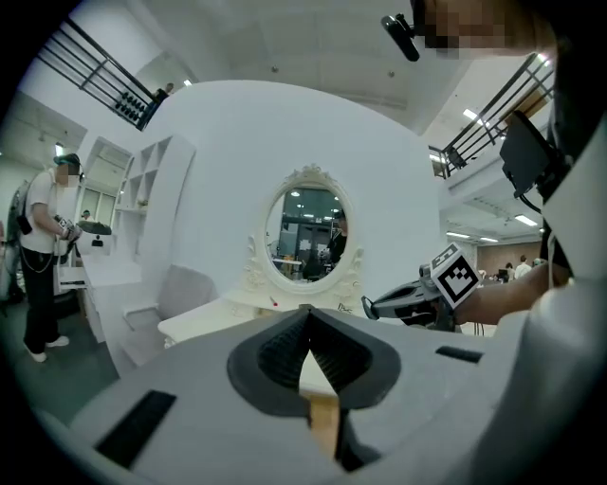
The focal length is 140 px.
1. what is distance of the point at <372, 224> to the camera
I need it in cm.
74.1 centimetres
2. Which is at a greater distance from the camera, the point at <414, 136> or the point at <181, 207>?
the point at <181, 207>
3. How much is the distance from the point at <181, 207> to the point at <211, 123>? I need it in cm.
86.3 centimetres
